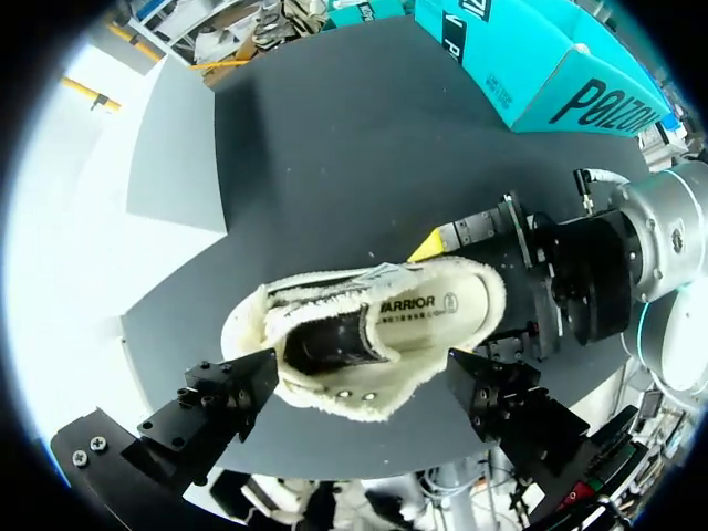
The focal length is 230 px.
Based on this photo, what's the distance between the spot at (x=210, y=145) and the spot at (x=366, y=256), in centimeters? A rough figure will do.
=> approximately 26 centimeters
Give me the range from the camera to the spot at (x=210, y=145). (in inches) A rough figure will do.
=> approximately 9 inches
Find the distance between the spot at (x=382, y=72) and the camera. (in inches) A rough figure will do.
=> approximately 9 inches
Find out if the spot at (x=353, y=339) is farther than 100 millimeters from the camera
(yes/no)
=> yes
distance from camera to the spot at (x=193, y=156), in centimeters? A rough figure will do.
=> approximately 19 centimeters
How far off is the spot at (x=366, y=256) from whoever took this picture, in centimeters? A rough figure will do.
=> approximately 22 centimeters
